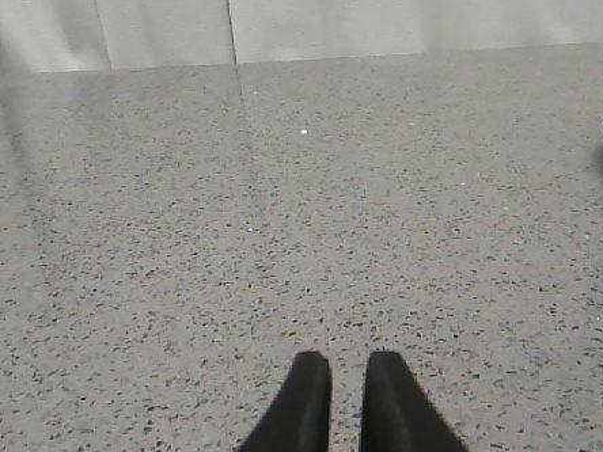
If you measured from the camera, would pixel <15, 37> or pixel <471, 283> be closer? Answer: Of the two, pixel <15, 37> and pixel <471, 283>, the one nearest the camera is pixel <471, 283>.
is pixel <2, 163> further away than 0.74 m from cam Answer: Nope.
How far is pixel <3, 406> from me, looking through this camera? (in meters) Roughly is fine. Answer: From the lens, pixel <3, 406> is about 0.24 m away.
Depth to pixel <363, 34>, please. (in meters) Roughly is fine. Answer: Seen from the camera, pixel <363, 34> lies at a depth of 0.61 m.
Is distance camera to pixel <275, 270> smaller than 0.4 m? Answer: Yep.
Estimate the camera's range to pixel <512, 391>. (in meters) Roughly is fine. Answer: Pixel <512, 391> lies at roughly 0.21 m from the camera.
